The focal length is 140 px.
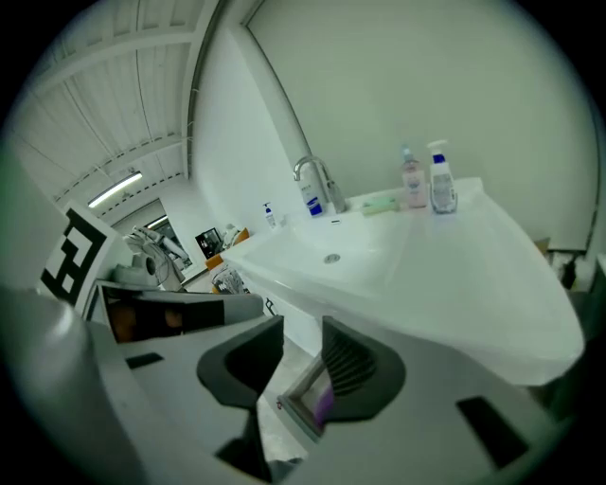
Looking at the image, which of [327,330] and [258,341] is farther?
[327,330]

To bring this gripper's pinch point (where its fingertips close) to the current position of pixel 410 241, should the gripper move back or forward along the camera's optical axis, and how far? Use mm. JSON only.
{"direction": "forward", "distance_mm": 126}

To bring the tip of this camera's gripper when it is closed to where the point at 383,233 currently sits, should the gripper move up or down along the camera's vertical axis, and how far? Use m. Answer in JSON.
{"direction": "up", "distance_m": 0.089}

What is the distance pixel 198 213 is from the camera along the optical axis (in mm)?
3401

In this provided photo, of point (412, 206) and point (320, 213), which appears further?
point (320, 213)

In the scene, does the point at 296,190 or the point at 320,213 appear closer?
the point at 320,213

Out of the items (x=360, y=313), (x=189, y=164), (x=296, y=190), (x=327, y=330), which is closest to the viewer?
(x=327, y=330)

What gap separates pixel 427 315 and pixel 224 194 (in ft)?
7.021

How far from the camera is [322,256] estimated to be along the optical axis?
59.4 centimetres

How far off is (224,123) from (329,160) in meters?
1.049

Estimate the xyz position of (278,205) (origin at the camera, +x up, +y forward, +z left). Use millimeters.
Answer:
(283, 992, 184)

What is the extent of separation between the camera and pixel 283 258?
707 millimetres

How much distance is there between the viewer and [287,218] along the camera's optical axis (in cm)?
90.1

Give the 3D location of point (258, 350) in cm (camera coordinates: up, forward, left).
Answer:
(-6.1, 6.9, 2.6)

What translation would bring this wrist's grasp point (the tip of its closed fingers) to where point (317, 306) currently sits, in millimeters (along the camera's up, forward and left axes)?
(-25, 66, -24)

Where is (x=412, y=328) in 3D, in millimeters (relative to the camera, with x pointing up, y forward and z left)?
(-67, 88, -86)

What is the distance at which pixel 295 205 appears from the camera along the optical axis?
868 mm

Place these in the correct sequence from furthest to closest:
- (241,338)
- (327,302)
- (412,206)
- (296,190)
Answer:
(296,190) > (412,206) > (327,302) > (241,338)

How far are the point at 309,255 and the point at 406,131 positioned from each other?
2.289 feet

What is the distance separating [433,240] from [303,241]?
22.73 inches

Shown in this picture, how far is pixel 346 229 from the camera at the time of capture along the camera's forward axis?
534 millimetres

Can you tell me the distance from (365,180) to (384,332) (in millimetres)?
744

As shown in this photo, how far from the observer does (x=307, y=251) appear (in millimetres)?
680

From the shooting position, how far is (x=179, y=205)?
10.172 feet

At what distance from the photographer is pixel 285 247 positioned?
721mm

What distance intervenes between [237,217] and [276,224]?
1221 millimetres

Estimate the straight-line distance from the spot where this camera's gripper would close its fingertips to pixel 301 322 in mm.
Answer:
350
